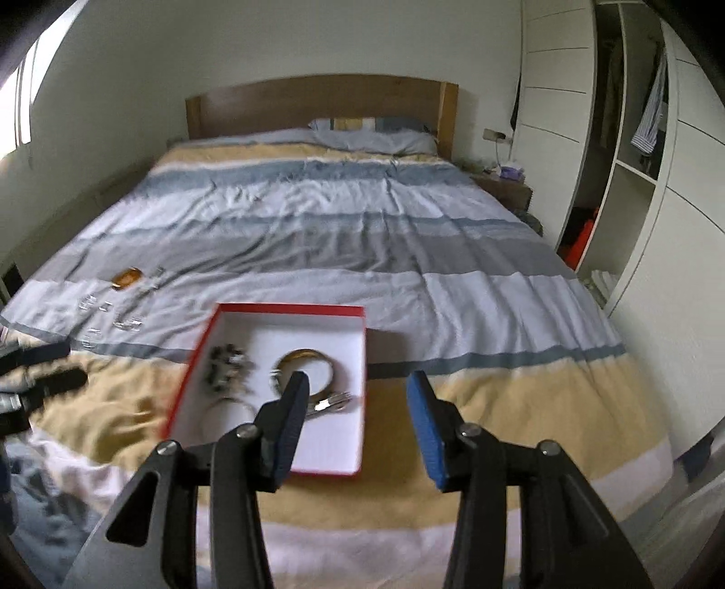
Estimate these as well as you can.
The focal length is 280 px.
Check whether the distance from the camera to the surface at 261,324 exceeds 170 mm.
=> yes
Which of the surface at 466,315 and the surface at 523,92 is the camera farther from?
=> the surface at 523,92
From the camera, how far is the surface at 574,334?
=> 346 mm
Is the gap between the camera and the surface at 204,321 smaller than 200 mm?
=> no
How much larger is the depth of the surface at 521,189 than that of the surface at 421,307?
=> 1030 mm
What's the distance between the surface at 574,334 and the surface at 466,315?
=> 197 mm
